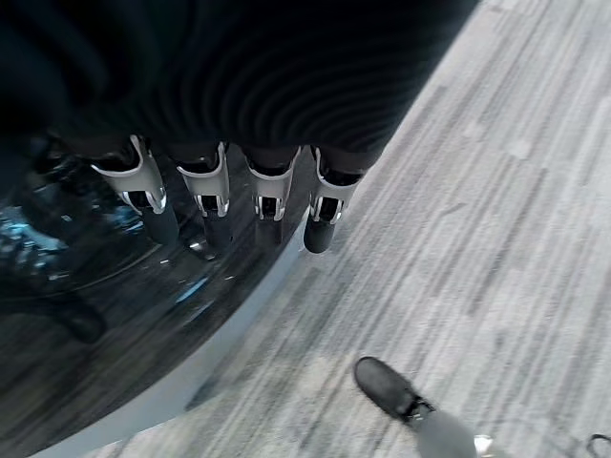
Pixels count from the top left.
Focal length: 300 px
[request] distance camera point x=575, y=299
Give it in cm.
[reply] 53.8
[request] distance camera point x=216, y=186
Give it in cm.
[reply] 12.5
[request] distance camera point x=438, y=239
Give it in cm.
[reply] 59.1
